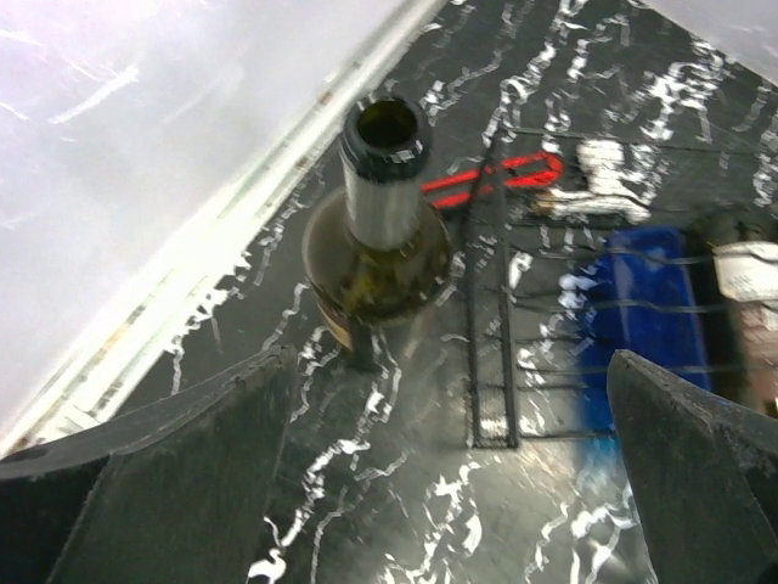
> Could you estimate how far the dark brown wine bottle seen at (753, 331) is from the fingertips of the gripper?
0.342 metres
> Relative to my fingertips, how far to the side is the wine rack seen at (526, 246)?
0.064 metres right
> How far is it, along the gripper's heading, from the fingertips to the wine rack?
0.259 metres
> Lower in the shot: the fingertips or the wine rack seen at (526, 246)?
the fingertips
